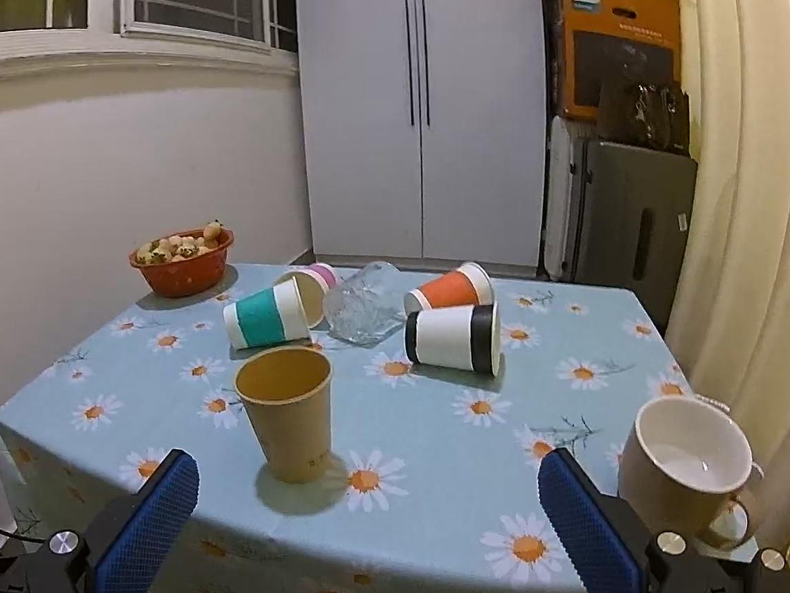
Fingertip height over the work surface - 15.5 centimeters.
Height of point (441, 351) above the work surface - 3.0 centimeters.
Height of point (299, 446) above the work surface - 4.1 centimeters.
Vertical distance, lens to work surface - 25.1 centimeters.
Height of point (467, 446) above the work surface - 0.0 centimeters.
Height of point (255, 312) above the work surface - 5.0 centimeters.
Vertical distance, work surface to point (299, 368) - 7.4 centimeters.
